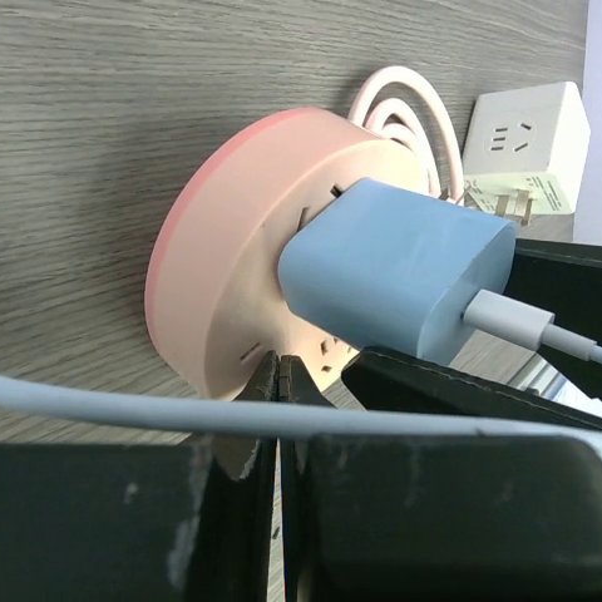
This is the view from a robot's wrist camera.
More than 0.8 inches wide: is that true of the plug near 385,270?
Yes
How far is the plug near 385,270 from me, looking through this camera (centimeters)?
The camera is 10.8 centimeters from the plug near 385,270.
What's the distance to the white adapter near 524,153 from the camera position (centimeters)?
Maybe 28.6 centimeters.
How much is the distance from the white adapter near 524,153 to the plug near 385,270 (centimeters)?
Just about 22.7 centimeters.
